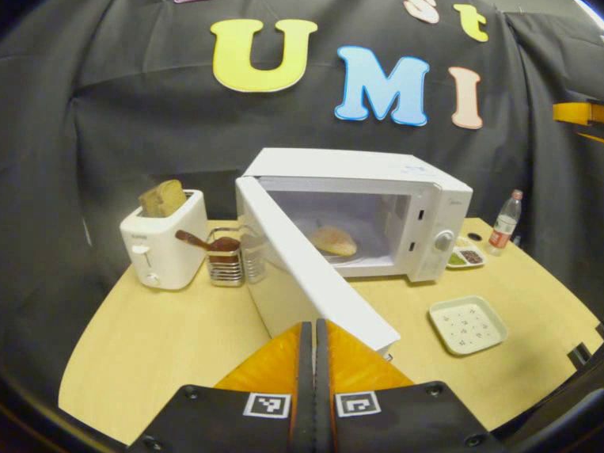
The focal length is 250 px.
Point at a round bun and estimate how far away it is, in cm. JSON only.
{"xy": [335, 241], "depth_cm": 61.1}
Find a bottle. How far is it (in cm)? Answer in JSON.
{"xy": [505, 220], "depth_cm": 61.9}
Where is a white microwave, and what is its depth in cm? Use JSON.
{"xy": [407, 190], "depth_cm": 46.6}
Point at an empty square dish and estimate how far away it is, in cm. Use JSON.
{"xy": [466, 324], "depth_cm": 41.9}
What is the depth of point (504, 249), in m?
0.70
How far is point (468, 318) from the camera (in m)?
0.43
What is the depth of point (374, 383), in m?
0.07
